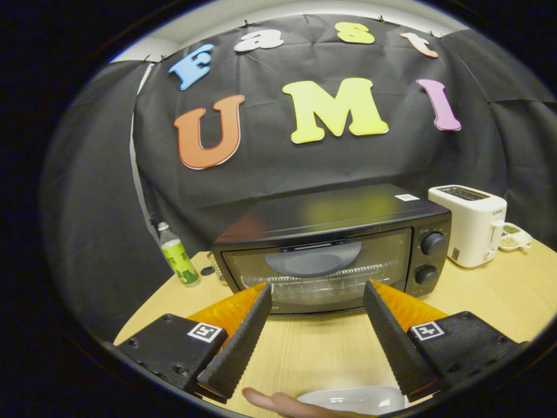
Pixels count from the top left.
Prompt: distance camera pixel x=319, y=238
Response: 20.4 centimetres

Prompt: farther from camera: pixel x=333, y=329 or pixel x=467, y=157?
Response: pixel x=467, y=157

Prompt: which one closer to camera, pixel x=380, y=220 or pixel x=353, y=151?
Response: pixel x=380, y=220

